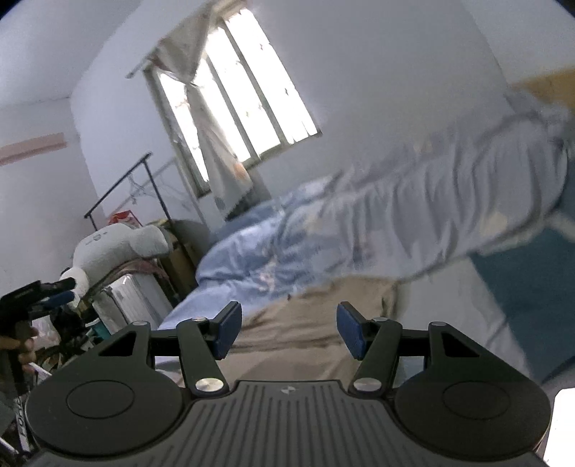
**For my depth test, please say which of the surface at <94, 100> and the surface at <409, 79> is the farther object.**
The surface at <94, 100>.

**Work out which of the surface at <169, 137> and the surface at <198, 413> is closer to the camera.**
The surface at <198, 413>.

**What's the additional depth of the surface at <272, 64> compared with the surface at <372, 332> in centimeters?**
129.9 centimeters.

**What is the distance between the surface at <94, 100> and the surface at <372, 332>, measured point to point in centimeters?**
281.5 centimeters.

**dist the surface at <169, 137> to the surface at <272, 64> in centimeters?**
86.2 centimeters.

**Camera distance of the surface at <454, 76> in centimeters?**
98.5 centimeters.

